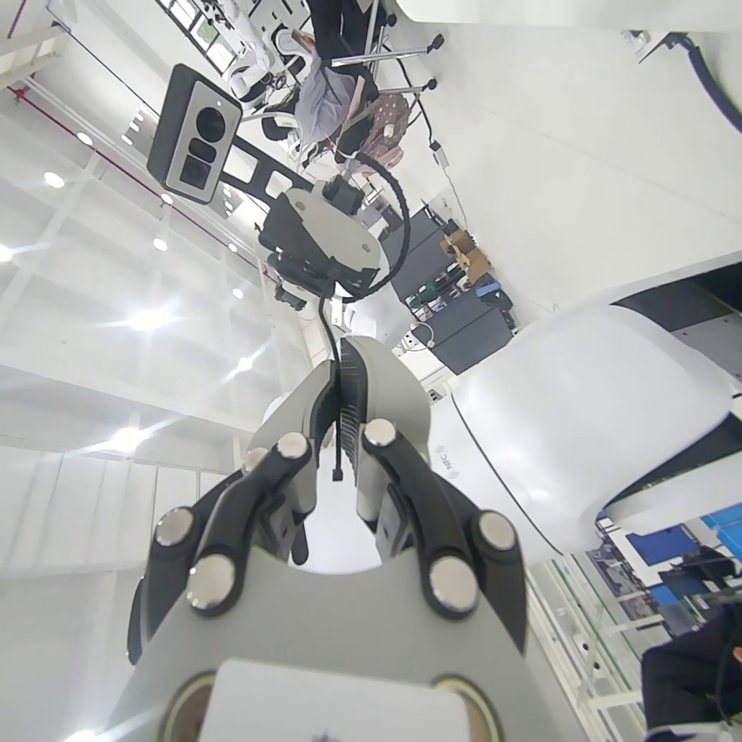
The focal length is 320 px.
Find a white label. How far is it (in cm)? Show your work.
Pixel: (263, 710)
Opposite edges: (208, 709), (465, 709)
Size in pixels = 465 - 208 = 257 px
Actual size ≈ 3.7 cm
Depth = focal length * actual size / size in pixels = 320 * 3.7 / 257 = 4.6 cm
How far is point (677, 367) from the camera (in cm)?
27.2
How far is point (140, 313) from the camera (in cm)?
507.7
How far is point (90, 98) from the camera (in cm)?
570.4
